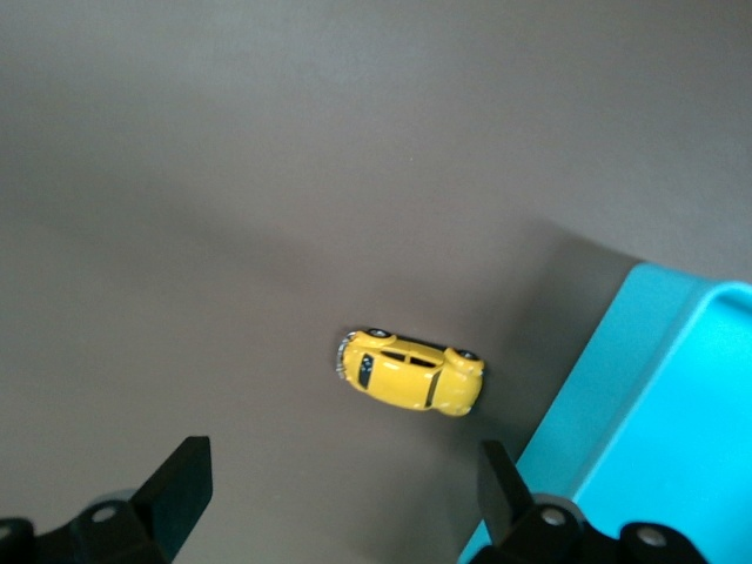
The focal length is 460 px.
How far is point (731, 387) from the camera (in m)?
0.334
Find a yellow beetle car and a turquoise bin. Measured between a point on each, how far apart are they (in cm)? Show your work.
Yellow beetle car: at (413, 376), depth ≈ 32.2 cm
Turquoise bin: at (658, 413), depth ≈ 34.5 cm
Difference across the image ≈ 19.3 cm
Depth difference = 34.5 − 32.2 = 2.3 cm
Total distance = √(difference across the image² + depth difference²) = √(19.3² + 2.3²) = 19.4 cm
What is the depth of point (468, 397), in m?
0.335
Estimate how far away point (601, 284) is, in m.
0.326
